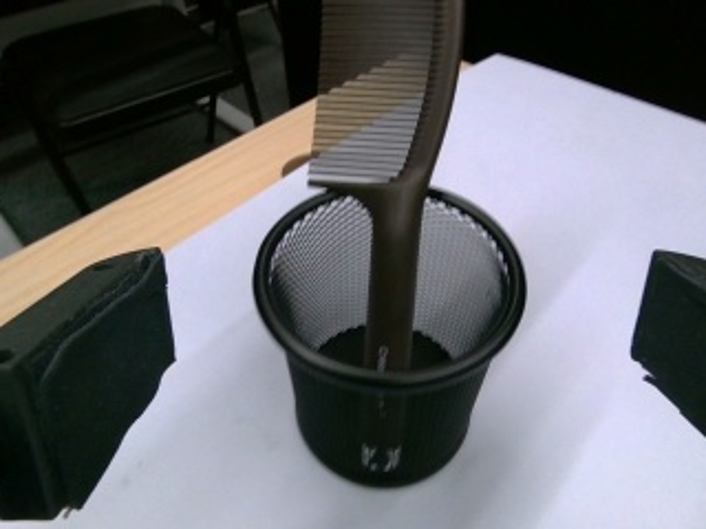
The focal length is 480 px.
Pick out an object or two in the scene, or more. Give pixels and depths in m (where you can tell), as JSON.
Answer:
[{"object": "comb", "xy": [393, 166]}, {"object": "cup", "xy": [391, 380], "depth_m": 0.132}]

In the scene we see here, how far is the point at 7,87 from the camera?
84.9 centimetres

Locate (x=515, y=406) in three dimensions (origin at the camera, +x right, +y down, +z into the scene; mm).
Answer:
(78, 69, 228)

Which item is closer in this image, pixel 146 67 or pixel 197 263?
pixel 197 263

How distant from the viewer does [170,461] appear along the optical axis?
213 mm

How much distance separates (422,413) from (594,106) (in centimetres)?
37.6

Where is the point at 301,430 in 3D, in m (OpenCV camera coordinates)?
(-0.023, 0.075, 0.215)

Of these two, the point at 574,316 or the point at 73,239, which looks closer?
the point at 574,316

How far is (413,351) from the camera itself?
239 mm

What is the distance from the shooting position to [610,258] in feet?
0.964

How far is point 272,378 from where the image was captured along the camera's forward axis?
24.1cm

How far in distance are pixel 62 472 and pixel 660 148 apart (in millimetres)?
439

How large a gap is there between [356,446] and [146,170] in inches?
54.60

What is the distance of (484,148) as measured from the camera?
1.236 feet

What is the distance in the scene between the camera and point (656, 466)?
0.680ft

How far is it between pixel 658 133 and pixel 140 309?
1.444ft

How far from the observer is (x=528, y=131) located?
1.291 feet

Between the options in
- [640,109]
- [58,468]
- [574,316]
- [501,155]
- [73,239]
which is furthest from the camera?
[640,109]
